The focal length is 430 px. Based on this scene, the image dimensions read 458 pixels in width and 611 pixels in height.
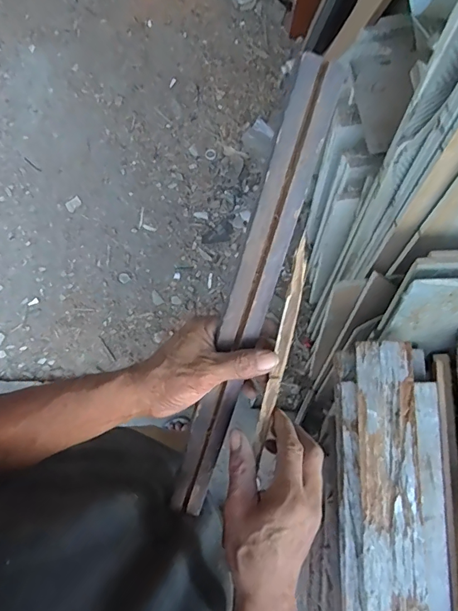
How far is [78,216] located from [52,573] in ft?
4.55

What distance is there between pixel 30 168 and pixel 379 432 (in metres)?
1.44

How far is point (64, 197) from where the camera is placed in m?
1.50

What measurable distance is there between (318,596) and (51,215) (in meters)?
1.36

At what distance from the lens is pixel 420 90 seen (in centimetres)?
63.8

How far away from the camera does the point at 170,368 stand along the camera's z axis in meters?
0.38

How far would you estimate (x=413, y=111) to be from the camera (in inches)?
26.03

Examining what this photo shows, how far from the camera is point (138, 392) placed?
1.242 ft

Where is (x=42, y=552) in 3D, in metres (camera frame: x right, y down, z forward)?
(-0.109, 0.144, 0.251)

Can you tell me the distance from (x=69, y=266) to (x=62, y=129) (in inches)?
20.95

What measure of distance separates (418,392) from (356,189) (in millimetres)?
442

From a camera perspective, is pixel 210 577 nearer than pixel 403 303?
Yes

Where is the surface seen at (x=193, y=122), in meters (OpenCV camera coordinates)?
(-0.133, -0.679, 1.589)

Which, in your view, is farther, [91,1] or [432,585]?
[91,1]

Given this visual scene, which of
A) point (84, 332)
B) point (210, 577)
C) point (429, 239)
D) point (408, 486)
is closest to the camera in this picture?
point (210, 577)

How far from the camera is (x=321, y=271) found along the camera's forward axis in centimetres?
120.8

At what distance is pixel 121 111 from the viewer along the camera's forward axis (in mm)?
1593

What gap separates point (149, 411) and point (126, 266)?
111.5 cm

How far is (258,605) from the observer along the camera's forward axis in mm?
344

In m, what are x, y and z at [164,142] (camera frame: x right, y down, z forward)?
(-0.235, -0.592, 1.561)

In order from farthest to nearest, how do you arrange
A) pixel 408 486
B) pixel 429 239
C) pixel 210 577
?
pixel 429 239 → pixel 408 486 → pixel 210 577

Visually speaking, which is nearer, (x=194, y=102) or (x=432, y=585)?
(x=432, y=585)

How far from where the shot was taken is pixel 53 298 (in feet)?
4.67
